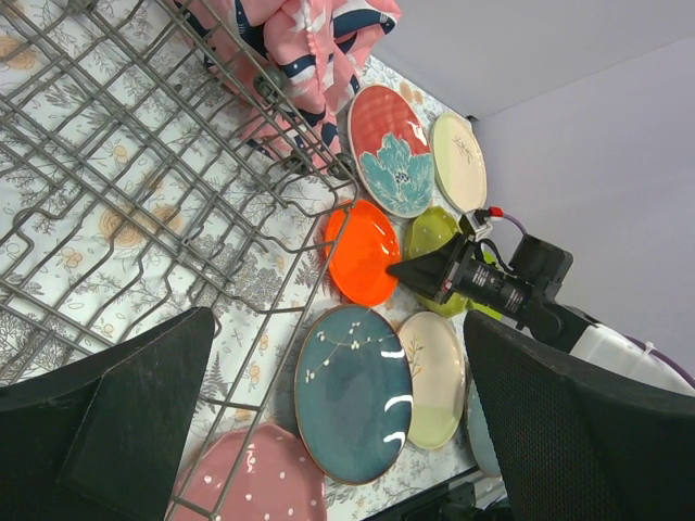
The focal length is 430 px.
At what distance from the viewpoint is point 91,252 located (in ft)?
1.189

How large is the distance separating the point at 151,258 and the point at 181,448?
0.311 metres

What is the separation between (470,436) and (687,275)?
17.78 inches

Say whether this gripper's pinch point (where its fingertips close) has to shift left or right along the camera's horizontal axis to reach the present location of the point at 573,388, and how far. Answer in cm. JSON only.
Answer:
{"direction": "right", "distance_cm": 4.5}

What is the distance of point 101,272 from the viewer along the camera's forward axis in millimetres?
366

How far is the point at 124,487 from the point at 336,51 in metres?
0.508

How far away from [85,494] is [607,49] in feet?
3.162

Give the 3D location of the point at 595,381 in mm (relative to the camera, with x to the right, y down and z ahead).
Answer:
(50, 23, 83)

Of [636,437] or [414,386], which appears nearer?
[636,437]

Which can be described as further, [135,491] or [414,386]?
[414,386]

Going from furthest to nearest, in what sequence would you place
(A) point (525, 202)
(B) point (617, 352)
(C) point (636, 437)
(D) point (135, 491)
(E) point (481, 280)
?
(A) point (525, 202) > (E) point (481, 280) > (B) point (617, 352) > (D) point (135, 491) > (C) point (636, 437)

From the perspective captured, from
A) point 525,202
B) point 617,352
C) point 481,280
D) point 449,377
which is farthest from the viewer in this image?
point 525,202

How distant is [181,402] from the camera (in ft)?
0.399

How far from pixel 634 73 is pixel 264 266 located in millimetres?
788

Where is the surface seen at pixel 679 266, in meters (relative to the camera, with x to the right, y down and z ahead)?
(0.575, 0.003, 0.710)

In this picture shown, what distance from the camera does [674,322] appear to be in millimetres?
706

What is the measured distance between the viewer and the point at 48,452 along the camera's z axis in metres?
0.067

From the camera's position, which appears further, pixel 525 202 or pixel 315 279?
pixel 525 202

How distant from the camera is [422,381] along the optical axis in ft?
2.181

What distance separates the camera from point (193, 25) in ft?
1.412

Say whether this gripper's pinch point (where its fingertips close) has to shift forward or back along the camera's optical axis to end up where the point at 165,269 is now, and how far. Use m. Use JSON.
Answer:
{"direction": "forward", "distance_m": 0.257}

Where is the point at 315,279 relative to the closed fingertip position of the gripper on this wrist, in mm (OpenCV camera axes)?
(-29, 1, 395)

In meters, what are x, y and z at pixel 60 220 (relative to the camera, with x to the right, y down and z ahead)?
(-0.231, -0.036, 0.349)

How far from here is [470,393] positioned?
29.08 inches

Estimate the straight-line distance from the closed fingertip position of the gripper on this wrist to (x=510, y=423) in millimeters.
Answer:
66

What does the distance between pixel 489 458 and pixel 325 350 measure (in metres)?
0.431

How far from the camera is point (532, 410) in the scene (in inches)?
3.74
